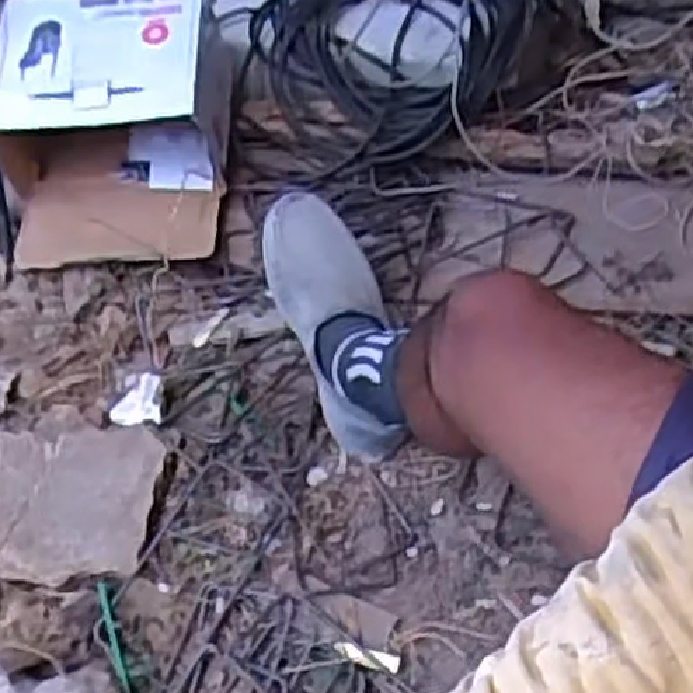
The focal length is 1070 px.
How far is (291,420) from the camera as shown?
3.503 ft

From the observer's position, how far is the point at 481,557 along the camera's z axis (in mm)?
956

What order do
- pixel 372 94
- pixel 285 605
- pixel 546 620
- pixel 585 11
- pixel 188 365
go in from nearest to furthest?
1. pixel 546 620
2. pixel 285 605
3. pixel 188 365
4. pixel 372 94
5. pixel 585 11

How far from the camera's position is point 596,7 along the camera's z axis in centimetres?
142.5

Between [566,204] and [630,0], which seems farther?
[630,0]

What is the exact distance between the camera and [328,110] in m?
1.276

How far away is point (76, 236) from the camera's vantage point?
45.82 inches

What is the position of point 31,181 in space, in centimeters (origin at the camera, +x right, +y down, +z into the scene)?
(-33.5, -17.4, 118.3)

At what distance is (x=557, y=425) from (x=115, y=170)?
0.763 meters

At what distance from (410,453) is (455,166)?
0.379 metres

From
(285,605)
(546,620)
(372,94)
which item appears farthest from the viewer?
(372,94)

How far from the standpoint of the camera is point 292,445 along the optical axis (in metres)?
1.050

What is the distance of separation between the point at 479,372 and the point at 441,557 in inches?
16.16

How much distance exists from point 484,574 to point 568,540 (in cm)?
36.9

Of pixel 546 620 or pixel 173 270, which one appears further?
pixel 173 270

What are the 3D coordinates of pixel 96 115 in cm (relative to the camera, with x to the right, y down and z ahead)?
(-25.5, -23.4, 113.5)

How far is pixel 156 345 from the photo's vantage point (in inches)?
44.05

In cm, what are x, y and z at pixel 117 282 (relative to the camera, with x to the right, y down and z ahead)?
(-23.8, -6.5, 114.0)

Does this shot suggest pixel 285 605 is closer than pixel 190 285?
Yes

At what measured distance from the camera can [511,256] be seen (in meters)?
1.160

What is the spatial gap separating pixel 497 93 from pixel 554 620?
96.1cm

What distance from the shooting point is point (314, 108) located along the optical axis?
4.205 feet

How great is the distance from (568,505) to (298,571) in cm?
43.6
